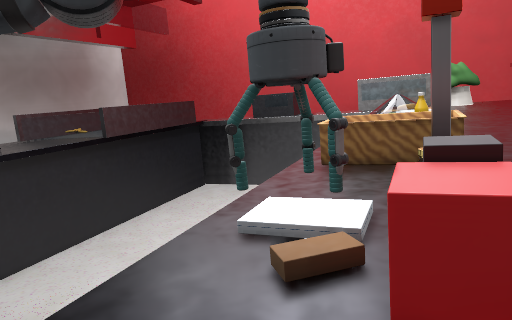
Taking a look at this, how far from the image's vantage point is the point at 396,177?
37.9 centimetres

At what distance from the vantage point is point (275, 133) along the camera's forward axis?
4936mm

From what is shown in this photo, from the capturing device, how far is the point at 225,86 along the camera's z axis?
231.29 inches

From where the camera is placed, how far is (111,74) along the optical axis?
6345mm

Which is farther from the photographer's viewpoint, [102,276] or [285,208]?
[102,276]

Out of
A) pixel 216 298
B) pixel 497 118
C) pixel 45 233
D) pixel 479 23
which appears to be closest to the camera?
pixel 216 298

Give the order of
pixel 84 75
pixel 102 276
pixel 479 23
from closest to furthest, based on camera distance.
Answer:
pixel 102 276
pixel 479 23
pixel 84 75

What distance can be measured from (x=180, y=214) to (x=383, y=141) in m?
3.253

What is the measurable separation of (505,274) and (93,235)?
3.798 metres

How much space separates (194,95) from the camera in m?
6.128

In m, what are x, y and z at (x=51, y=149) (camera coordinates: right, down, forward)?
(-1.704, -0.087, 3.115)

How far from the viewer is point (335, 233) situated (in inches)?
22.19

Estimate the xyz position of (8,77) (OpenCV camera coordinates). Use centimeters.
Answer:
(-315.0, -105.0, 475.9)

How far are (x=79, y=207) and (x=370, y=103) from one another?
3369mm

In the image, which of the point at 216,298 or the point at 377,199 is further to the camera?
the point at 377,199

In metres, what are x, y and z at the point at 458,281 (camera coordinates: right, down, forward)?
(0.173, 0.104, 0.319)

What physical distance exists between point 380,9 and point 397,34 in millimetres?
391

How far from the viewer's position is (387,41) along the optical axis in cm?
483.6

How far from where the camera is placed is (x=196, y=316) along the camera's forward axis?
429mm

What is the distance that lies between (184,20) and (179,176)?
2658 millimetres

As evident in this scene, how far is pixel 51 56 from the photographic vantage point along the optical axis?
531.6 centimetres

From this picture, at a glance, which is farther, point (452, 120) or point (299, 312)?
point (452, 120)

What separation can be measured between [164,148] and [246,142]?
1.129 m
